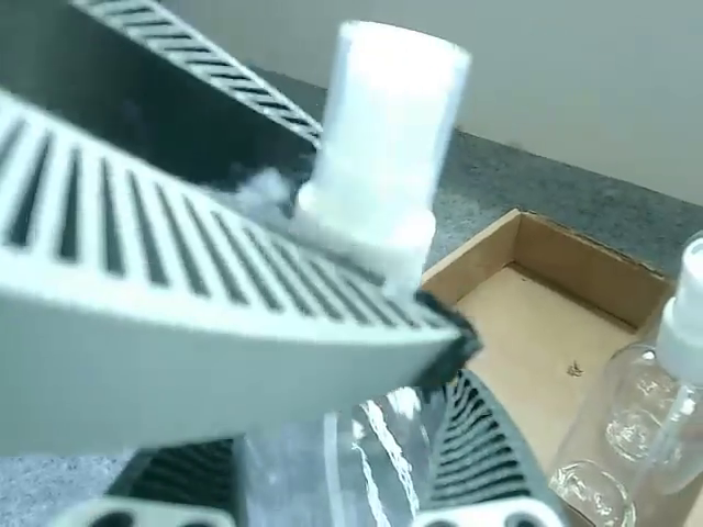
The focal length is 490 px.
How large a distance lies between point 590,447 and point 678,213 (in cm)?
28.7

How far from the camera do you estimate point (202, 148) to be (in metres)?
0.10

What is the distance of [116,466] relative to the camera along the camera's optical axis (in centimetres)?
22.7

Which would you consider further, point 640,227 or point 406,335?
point 640,227

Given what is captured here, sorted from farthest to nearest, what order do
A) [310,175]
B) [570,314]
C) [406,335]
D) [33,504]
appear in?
[570,314] > [33,504] > [310,175] > [406,335]

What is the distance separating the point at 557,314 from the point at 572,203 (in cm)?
13.8

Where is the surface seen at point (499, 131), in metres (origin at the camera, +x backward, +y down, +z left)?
(-0.479, -0.128, -0.130)

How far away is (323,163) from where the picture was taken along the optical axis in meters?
0.09

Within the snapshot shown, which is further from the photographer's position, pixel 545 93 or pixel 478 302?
pixel 545 93

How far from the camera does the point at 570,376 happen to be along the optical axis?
0.27 metres

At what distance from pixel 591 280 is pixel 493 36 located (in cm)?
25.0

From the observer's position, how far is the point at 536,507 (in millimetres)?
74

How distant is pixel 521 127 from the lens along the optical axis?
0.47 metres

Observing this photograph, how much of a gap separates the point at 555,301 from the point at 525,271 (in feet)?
0.10

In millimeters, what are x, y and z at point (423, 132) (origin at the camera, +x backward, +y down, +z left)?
(-79, -21, -9)

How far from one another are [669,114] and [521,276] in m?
0.19

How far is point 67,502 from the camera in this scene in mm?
214

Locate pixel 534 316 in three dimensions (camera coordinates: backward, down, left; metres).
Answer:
(-0.303, 0.032, -0.104)

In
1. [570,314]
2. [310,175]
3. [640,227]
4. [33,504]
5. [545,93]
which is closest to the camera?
[310,175]

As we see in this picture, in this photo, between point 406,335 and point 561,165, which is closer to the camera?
point 406,335

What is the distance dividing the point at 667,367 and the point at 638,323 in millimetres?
154

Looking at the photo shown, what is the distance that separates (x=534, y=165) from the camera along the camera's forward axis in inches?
17.81

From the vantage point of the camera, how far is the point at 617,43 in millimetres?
385
